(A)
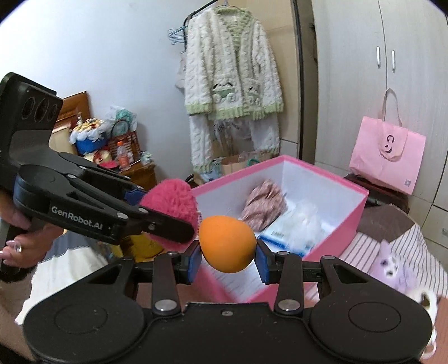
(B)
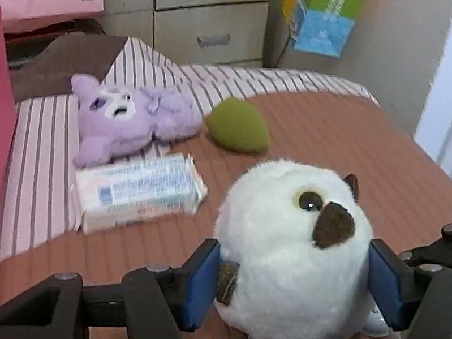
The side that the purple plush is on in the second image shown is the left.
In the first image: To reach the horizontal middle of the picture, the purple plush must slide left.
